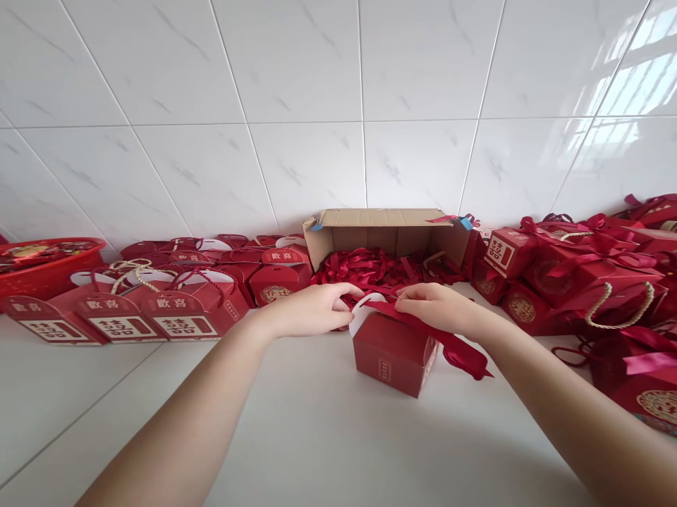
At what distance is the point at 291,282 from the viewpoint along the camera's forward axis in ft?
1.422

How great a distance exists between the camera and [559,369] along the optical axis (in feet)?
0.508

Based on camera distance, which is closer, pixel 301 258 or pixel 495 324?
pixel 495 324

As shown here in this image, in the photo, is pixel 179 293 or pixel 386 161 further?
pixel 386 161

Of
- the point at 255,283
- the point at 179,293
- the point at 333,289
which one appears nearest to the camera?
the point at 333,289

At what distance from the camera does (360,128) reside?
19.34 inches

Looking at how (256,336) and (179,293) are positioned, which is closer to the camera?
(256,336)

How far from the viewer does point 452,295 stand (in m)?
0.206

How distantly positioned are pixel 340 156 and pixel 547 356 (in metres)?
0.583

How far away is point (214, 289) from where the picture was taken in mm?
409

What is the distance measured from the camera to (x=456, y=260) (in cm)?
52.4

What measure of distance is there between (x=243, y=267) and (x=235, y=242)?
0.616 feet

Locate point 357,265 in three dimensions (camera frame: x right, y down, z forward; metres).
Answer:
(0.048, 0.037, 0.541)

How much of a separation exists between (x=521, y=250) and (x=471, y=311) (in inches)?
9.44

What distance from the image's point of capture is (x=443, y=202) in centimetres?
56.3

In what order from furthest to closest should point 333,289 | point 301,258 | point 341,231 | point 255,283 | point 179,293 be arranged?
point 341,231 → point 301,258 → point 255,283 → point 179,293 → point 333,289

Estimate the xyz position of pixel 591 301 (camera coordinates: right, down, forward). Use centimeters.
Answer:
(33.9, 8.6, 25.3)

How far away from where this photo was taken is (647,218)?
0.458m

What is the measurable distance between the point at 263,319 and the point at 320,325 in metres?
0.050

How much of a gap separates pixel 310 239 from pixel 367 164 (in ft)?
0.915

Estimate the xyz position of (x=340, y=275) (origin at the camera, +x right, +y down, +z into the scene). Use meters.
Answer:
(0.006, 0.070, 0.536)

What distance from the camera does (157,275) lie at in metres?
0.449

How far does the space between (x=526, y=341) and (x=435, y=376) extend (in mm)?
192
